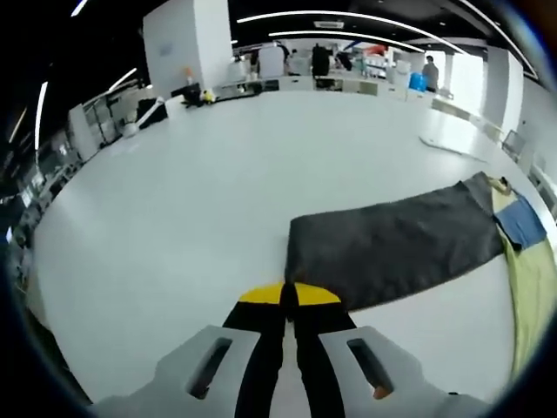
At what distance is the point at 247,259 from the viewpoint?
0.517 feet

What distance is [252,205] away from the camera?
0.208 m

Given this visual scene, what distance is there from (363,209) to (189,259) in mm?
183

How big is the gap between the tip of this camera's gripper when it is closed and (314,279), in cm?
2.4

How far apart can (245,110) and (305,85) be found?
5.530 ft

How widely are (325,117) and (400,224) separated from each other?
365 millimetres

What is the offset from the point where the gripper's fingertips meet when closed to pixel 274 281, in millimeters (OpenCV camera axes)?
(-7, 11, 16)

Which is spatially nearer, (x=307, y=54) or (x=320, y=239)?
(x=320, y=239)

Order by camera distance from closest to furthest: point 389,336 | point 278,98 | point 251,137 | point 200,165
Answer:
point 389,336, point 200,165, point 251,137, point 278,98

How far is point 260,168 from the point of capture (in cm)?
26.7

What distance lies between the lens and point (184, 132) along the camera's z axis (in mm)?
467

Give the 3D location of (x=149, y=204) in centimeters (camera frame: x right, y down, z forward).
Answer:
(-21.3, -0.2, 22.9)

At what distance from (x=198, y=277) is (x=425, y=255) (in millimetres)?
211

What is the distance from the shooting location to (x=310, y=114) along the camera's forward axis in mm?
461

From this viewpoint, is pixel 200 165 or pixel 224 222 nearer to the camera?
pixel 224 222

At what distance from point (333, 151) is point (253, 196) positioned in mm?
156

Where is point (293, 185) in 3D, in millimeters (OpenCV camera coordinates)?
(9, -25, 230)

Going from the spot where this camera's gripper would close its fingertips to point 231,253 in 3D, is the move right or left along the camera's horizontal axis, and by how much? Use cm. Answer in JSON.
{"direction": "left", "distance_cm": 4.8}

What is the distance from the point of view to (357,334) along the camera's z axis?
0.056 meters

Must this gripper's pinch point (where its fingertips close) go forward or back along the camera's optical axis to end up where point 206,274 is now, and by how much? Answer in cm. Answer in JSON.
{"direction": "forward", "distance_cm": 2.3}

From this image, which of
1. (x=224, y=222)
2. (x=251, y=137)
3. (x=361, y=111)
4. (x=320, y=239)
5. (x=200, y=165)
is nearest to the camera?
(x=320, y=239)

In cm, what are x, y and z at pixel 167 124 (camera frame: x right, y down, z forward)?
(-51.4, -34.8, 62.0)

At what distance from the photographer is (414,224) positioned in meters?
0.157

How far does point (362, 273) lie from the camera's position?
5.21 inches

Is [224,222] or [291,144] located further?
[291,144]

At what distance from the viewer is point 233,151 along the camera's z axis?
0.320 m

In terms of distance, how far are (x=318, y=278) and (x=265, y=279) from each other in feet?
0.143
